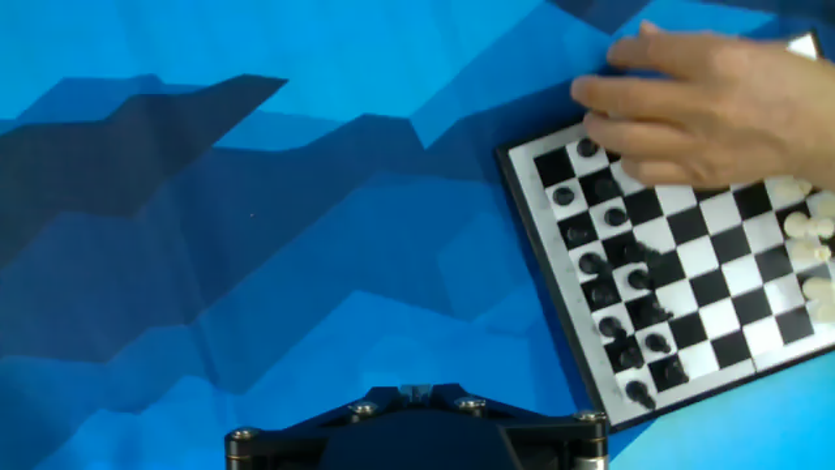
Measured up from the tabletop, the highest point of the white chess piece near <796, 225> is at 0.02 metres.
